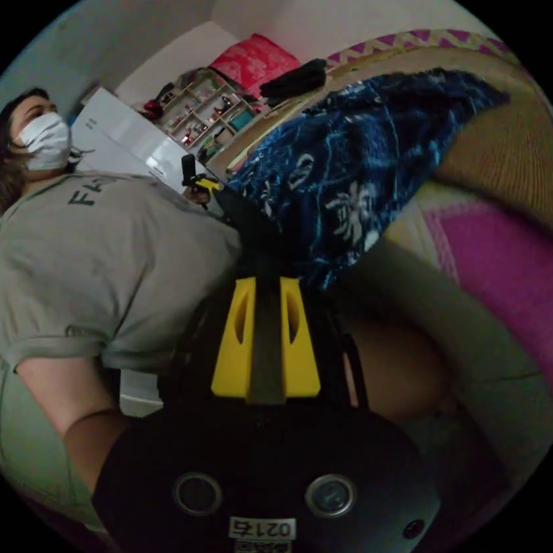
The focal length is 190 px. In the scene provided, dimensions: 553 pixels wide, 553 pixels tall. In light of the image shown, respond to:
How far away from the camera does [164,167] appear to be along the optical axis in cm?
196.9

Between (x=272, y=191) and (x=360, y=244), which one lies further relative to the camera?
(x=272, y=191)

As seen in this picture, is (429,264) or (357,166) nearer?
(429,264)

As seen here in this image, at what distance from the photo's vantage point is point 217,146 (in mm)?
2317

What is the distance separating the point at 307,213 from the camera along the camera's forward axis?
248mm

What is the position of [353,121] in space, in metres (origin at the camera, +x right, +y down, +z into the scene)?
(0.127, -0.252, 0.230)

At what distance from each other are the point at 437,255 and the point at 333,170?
188 millimetres

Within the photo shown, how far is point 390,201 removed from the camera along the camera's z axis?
0.155 meters

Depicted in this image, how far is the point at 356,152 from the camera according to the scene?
0.684 feet

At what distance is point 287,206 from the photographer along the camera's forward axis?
0.292 m

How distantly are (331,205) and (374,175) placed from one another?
63mm

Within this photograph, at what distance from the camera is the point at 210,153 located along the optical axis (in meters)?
2.292

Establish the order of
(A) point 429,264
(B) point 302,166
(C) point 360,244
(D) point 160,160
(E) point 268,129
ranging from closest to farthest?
1. (A) point 429,264
2. (C) point 360,244
3. (B) point 302,166
4. (E) point 268,129
5. (D) point 160,160

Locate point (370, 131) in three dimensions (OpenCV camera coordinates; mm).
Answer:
(131, -199, 192)

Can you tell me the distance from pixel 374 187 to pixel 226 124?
3.154 metres

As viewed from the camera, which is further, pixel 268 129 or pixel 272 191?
pixel 268 129

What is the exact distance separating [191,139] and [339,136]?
3075 mm

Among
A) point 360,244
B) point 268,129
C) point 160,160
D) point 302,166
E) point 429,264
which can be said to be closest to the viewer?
point 429,264

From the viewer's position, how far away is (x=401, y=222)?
149mm

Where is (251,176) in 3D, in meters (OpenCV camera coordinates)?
(-0.068, -0.279, 0.474)

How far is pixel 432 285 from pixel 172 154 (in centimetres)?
282.7

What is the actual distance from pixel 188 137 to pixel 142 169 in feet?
2.967

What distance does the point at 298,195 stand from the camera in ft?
0.899
